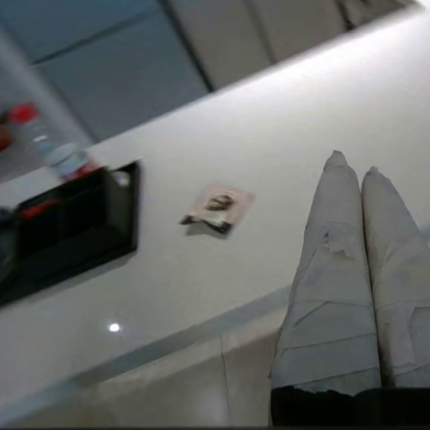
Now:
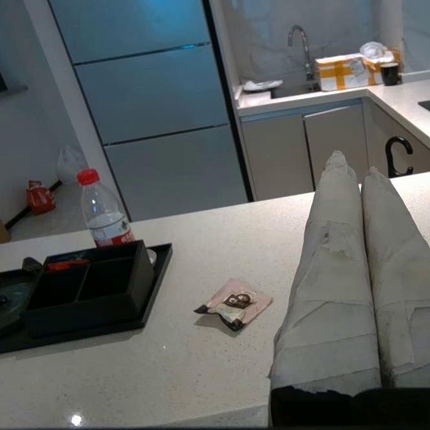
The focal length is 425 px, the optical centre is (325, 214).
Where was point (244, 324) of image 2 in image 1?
[231, 224]
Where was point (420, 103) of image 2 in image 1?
out of view
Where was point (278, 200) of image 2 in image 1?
[239, 89]
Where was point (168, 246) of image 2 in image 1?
[134, 164]
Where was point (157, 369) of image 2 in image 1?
[161, 284]
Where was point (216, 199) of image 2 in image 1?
[175, 95]
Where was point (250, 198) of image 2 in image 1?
[209, 86]
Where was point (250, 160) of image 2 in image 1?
[198, 44]
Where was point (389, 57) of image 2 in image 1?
out of view
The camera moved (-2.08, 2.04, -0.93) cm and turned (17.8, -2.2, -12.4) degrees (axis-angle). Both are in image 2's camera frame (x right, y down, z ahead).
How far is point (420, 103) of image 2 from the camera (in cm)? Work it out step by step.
Same point in image 1: out of view, so can't triangulate
Depth by eye ≈ 168.6 cm
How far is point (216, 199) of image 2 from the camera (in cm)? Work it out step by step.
Same point in image 1: (175, 95)
Lens distortion: small
Without the rotation = (175, 95) rotated by (-17.8, 2.2, 12.4) degrees = (213, 204)
Shift in y = 204 − 199 = 5 px, too small to triangulate
Depth by eye ≈ 221.5 cm
